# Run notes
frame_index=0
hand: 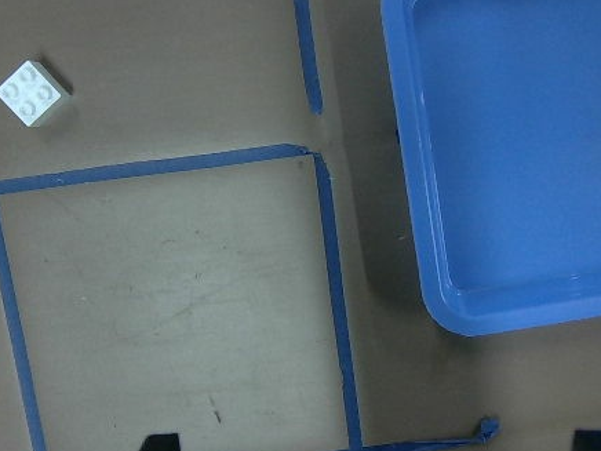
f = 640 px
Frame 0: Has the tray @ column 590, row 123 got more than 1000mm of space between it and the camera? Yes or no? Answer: No
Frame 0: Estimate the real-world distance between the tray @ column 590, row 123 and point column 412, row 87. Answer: About 138mm apart.
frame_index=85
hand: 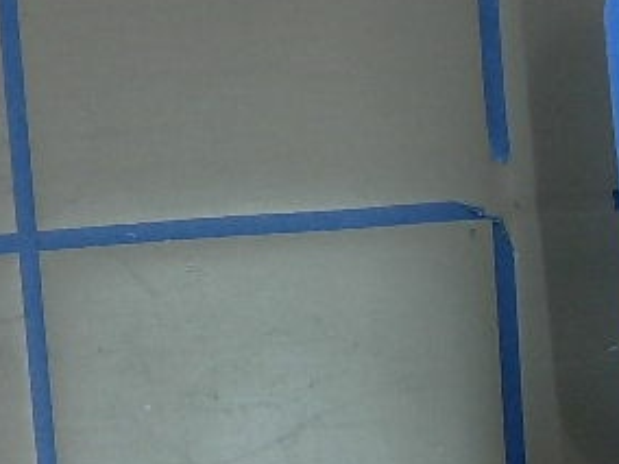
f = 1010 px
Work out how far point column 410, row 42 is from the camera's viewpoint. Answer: Point column 410, row 42 sits about 505mm away.
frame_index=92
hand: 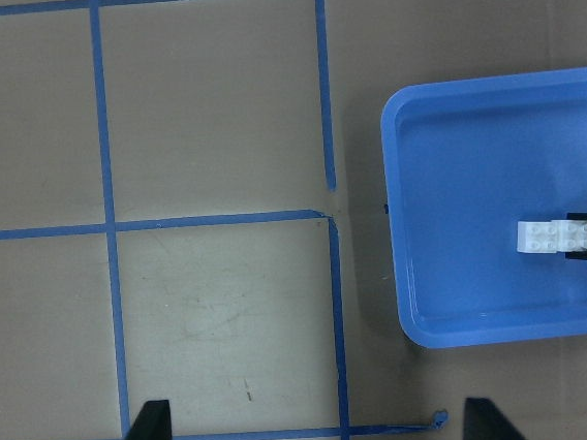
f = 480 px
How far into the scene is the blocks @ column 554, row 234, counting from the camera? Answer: 493mm, roughly.
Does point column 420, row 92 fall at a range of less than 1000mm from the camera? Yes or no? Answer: Yes
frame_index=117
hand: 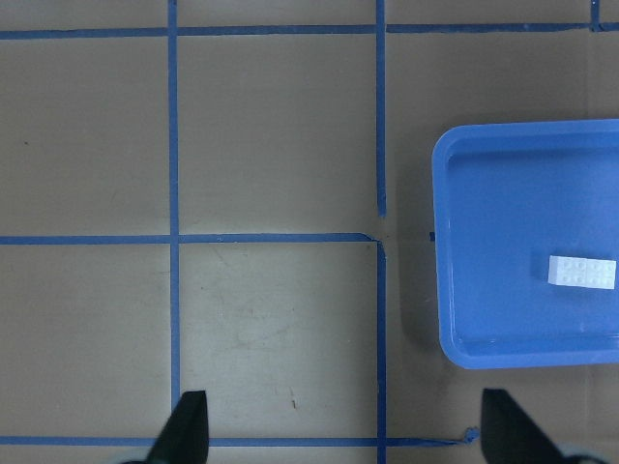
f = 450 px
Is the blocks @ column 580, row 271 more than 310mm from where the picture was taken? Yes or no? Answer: Yes
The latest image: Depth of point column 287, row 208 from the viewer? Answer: 523mm or so.
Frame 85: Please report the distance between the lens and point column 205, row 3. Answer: Maybe 518mm.
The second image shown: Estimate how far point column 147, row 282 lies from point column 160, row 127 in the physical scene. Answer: They're about 79mm apart.
